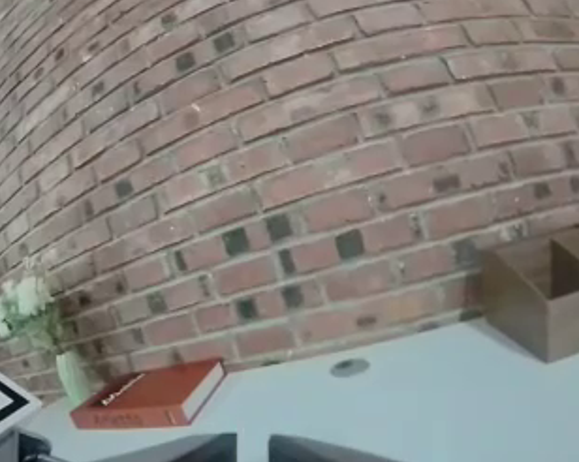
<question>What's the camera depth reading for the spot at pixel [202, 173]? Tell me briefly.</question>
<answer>Close to 47.9 centimeters.</answer>
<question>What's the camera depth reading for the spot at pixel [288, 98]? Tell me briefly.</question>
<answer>Close to 46.4 centimeters.</answer>
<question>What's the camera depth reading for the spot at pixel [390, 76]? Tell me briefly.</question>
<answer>Close to 44.6 centimeters.</answer>
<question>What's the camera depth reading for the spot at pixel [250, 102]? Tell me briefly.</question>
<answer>Close to 47.1 centimeters.</answer>
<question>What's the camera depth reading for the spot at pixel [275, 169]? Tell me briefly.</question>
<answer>Close to 46.4 centimeters.</answer>
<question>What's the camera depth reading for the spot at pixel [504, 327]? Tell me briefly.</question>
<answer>Close to 32.9 centimeters.</answer>
